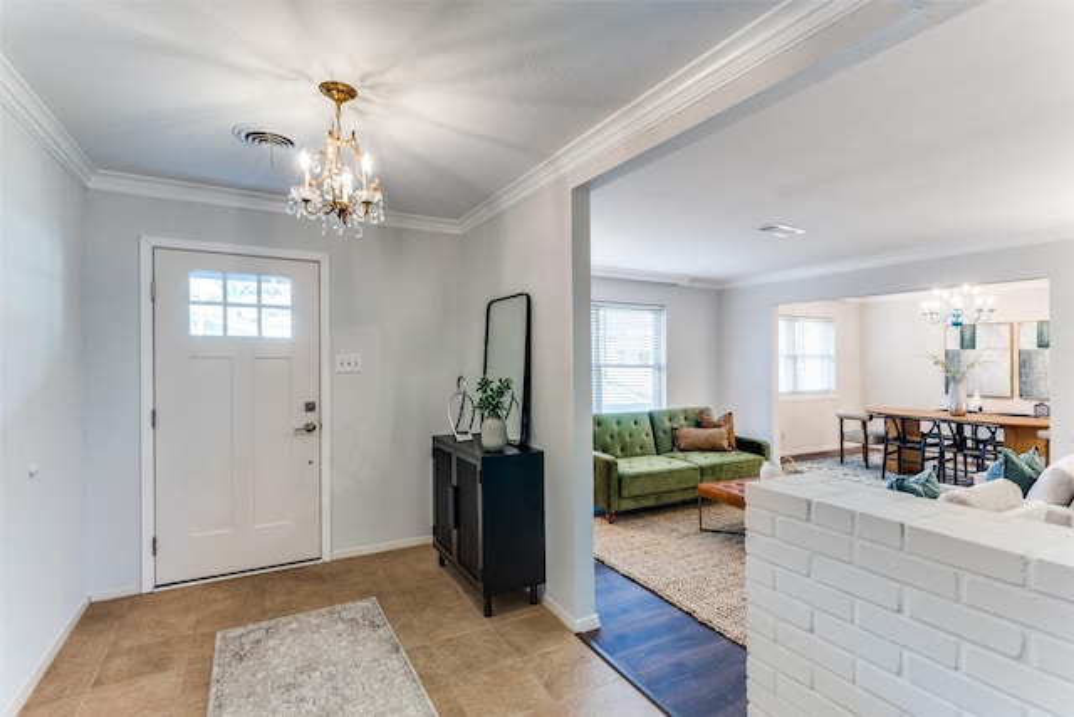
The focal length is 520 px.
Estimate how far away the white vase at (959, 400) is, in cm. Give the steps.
Edges: (958, 379), (957, 416)
Real span: about 41.0 cm
Span in pixels = sqrt((958 - 957)^2 + (416 - 379)^2) = 37 px
Depth = focal length * real span / span in pixels = 520 * 41.0 / 37 = 576.2 cm
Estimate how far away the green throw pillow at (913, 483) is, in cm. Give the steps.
Edges: (887, 488), (937, 475)
Real span: about 23.3 cm
Span in pixels = sqrt((937 - 887)^2 + (488 - 475)^2) = 52 px
Depth = focal length * real span / span in pixels = 520 * 23.3 / 52 = 233.0 cm
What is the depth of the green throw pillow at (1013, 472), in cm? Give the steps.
Edges: (996, 459), (1038, 478)
Real span: about 26.4 cm
Span in pixels = sqrt((1038 - 996)^2 + (478 - 459)^2) = 46 px
Depth = focal length * real span / span in pixels = 520 * 26.4 / 46 = 298.4 cm
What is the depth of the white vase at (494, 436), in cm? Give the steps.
Edges: (493, 416), (493, 451)
Real span: about 20.2 cm
Span in pixels = 451 - 416 = 35 px
Depth = focal length * real span / span in pixels = 520 * 20.2 / 35 = 300.1 cm
